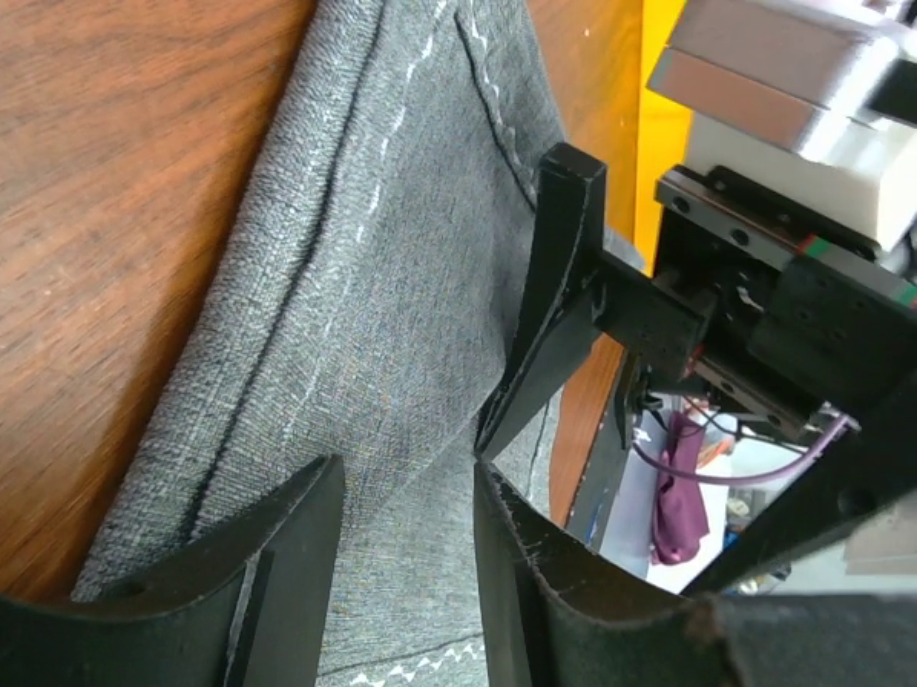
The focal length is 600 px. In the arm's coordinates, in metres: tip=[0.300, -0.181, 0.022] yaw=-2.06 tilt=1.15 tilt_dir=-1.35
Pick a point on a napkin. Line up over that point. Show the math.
Napkin: at (367, 307)
Spot straight below the gripper: (349, 459)
Error right in the image ≈ 0.008 m
Error up in the image ≈ 0.039 m
Image right, in the arm's axes = (cos(yaw), sin(yaw)) = (cos(-2.06), sin(-2.06)) = (-0.470, -0.883)
Image up, in the arm's axes = (-sin(yaw), cos(yaw)) = (0.883, -0.470)
Move = error right × image right + error up × image up = 0.008 × (-0.470, -0.883) + 0.039 × (0.883, -0.470) = (0.031, -0.025) m
Target = tip + move = (0.300, -0.181) + (0.031, -0.025) = (0.331, -0.206) m
Distance to move = √(0.031² + (-0.025)²) = 0.040 m
Lined up already (within 0.02 m)? 0.040 ≥ 0.02, so no
